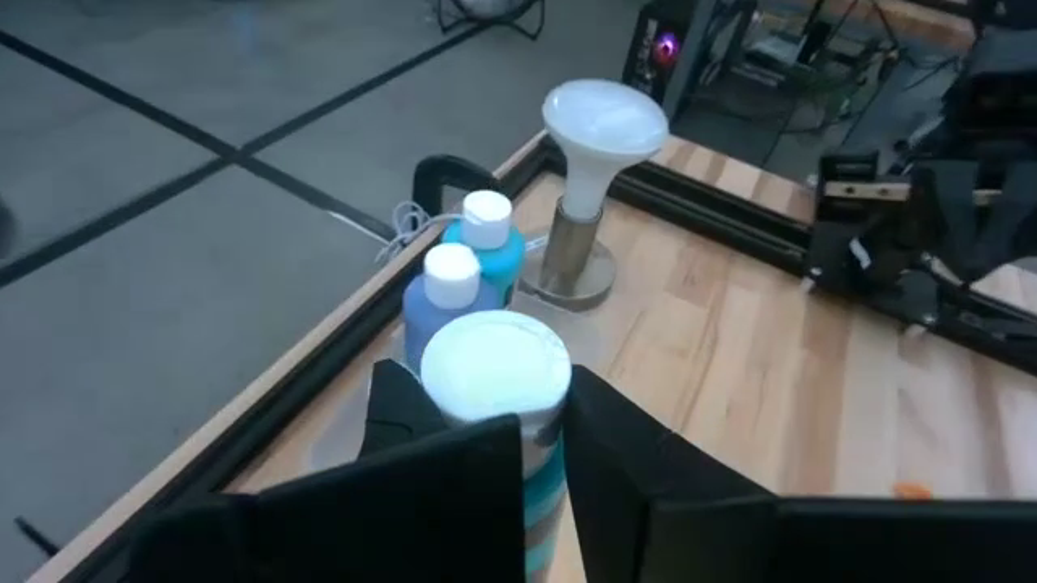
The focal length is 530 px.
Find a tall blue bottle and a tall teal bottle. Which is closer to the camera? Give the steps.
Tall blue bottle: pixel (448, 292), depth ≈ 25.6 cm
Tall teal bottle: pixel (483, 229), depth ≈ 28.9 cm
Compare the depths: 25.6 < 28.9
Closer to the camera: tall blue bottle
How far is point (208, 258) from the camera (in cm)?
155.7
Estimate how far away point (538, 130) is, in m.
2.285
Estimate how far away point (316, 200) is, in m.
1.797
